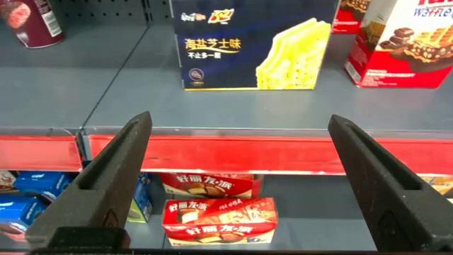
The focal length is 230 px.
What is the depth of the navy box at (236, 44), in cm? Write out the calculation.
Real size ~ 16.3 cm
Opposite edges: (176, 44), (327, 44)
Size in the image = 327 - 176 = 151 px
Distance from the camera = focal length * real size / size in the image = 230 * 16.3 / 151 = 24.8 cm
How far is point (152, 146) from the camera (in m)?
0.253
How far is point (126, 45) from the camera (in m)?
0.382
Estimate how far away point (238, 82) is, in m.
0.281
